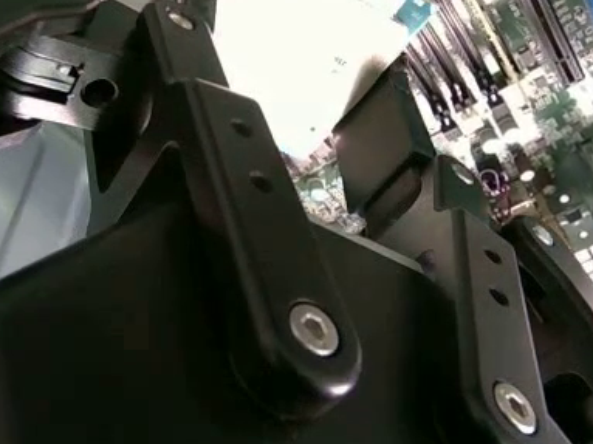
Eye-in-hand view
Please tell me whether point (339,440) or point (578,16) is farther from the camera.
Point (578,16).
Which is farther out, point (54,98) or point (16,192)?
Point (16,192).
How far off is point (477,350) from whoever took this picture?
8.6 cm.
I need the actual distance from point (61,79) to point (54,98), not the on-screen one.
0.4 cm.
How far apart are point (578,16) and point (542,73) in real space, point to point?
2.6 cm.
